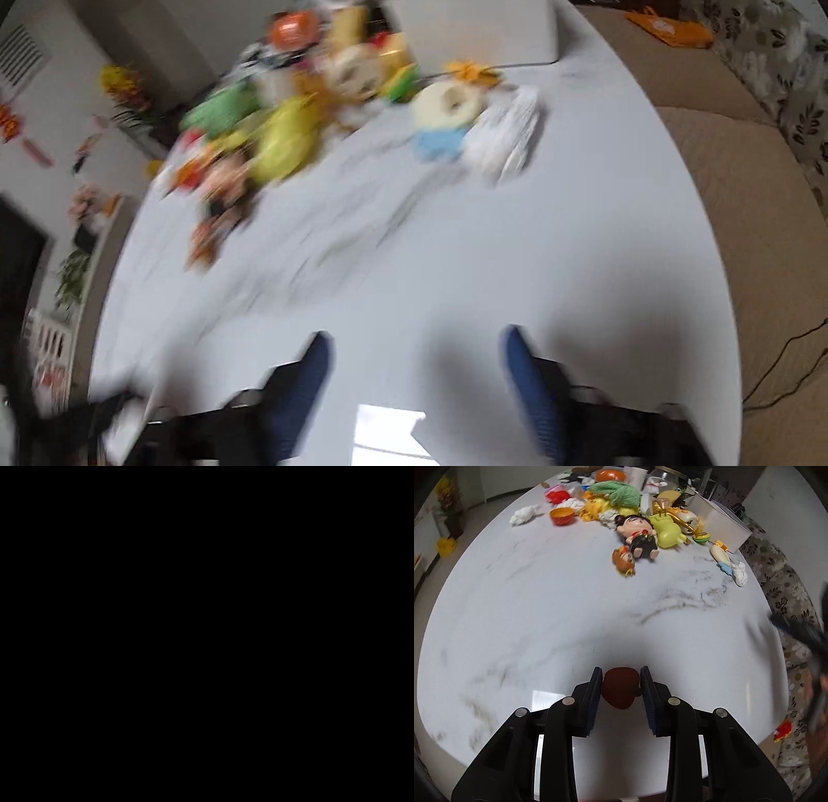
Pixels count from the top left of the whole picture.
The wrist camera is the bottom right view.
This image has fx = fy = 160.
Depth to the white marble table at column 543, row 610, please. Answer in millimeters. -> I'd say 172 millimeters.
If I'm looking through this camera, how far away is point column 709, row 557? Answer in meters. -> Close to 0.308 meters.
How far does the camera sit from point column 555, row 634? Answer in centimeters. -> Looks like 16.5 centimeters.
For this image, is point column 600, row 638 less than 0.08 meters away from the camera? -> no
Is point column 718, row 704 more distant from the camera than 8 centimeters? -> yes
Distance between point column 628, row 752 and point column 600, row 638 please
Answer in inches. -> It's about 5.1 inches.
